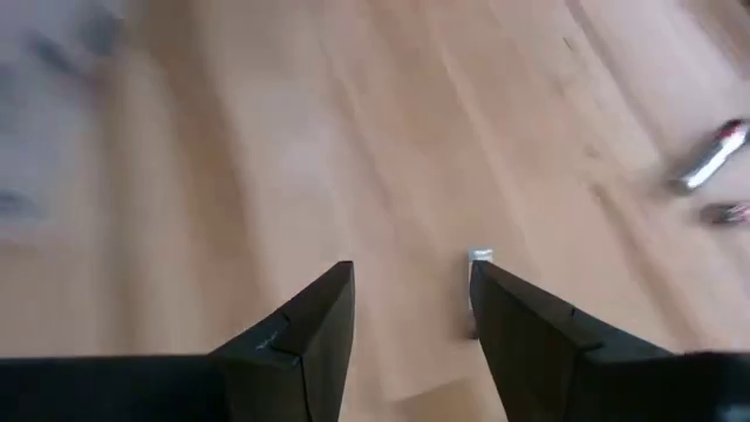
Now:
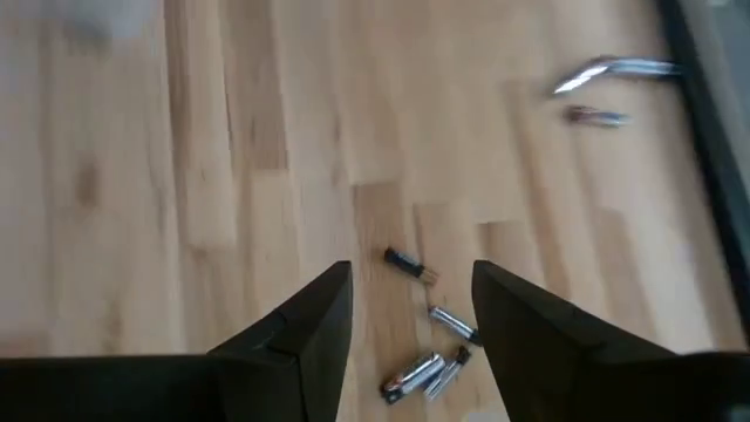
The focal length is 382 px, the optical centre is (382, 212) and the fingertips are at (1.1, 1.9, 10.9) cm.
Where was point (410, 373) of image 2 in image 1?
out of view
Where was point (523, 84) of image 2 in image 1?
[627, 182]
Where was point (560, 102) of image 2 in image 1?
[697, 200]
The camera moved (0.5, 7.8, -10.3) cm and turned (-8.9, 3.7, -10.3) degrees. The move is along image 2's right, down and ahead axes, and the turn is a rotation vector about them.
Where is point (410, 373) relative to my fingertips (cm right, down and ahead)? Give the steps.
Match in image 1: out of view, so can't triangulate
Depth by eye ~ 26.6 cm
Right of the camera = (x - centre x) * depth / focal length = (410 - 382) * 26.6 / 382 = 1.9 cm
Down from the camera = (y - centre y) * depth / focal length = (373 - 212) * 26.6 / 382 = 11.2 cm
Offset = (right, down, depth) - fingertips = (1.9, 11.2, 26.6) - (1.1, 1.9, 10.9) = (0.8, 9.3, 15.7) cm
Would the fingertips close on that exact spot? no
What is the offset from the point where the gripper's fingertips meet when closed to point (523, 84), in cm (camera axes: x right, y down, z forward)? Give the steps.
Match in image 1: (627, 182)
Lens distortion: small
With the camera's turn undone = (627, 182) rotated by (8.9, -3.7, 10.3) degrees = (604, 165)
Shift in x = 604 - 523 = 81 px
Pixels from centre = 604 - 382 = 222 px
Depth = (focal length * move right - pixels from centre * move ahead) / shift = (382 * 0.5 - 222 * (-10.3)) / 81 = (191 - (-2286.6)) / 81 = 2477.6 / 81 = 30.6 cm
Right of the camera = (x - centre x) * depth / focal length = (523 - 382) * 30.6 / 382 = 11.3 cm
Down from the camera = (y - centre y) * depth / focal length = (84 - 212) * 30.6 / 382 = -10.3 cm
Offset = (right, down, depth) - fingertips = (11.3, -10.3, 30.6) - (1.1, 1.9, 10.9) = (10.2, -12.2, 19.7) cm
Would the fingertips close on that exact spot? no
